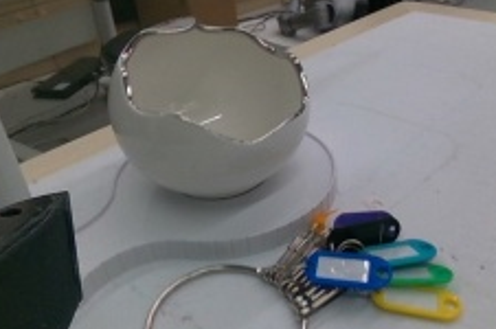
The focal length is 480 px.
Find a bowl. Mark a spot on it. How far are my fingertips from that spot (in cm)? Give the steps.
Where the fingertips would meet: pixel (297, 218), depth ~ 11.4 cm
Bowl: pixel (207, 88), depth ~ 37.1 cm
Ahead = object depth - fingertip depth = 37.1 - 11.4 = 25.7 cm
Right of the fingertips ~ -4.8 cm
Down from the fingertips ~ -8.4 cm
Distance = sqrt(ahead**2 + right**2 + down**2) = sqrt(25.7**2 + (-4.8)**2 + (-8.4)**2) = 27.5 cm
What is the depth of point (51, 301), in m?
0.084
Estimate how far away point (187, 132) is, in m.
0.274
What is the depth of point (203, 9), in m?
2.268
